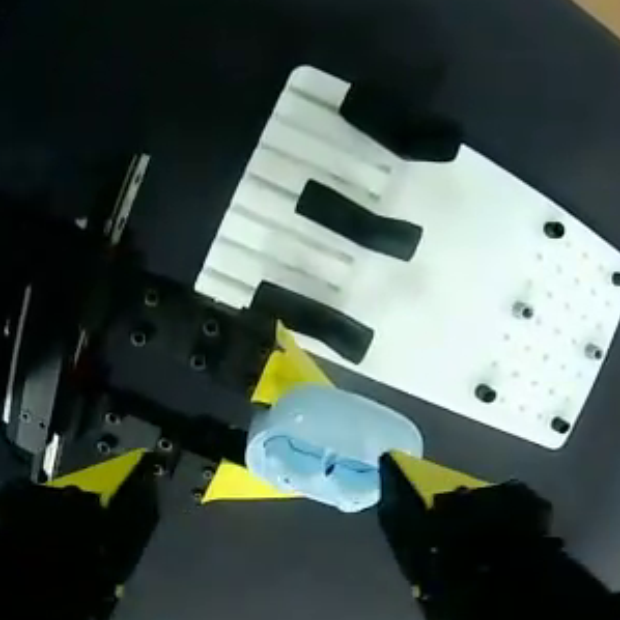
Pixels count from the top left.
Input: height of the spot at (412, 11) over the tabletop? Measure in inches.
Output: 0.0
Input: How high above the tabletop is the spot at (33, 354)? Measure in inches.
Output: 5.3
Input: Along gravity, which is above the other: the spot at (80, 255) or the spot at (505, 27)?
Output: spot at (80, 255)
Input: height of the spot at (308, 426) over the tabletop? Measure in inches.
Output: 5.9
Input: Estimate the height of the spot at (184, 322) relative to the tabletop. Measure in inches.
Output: 5.1
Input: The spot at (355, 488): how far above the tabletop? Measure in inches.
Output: 5.7
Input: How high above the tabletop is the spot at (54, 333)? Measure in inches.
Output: 5.3
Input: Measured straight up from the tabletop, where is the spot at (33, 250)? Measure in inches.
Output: 5.3
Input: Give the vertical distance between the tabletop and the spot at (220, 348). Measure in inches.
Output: 5.2
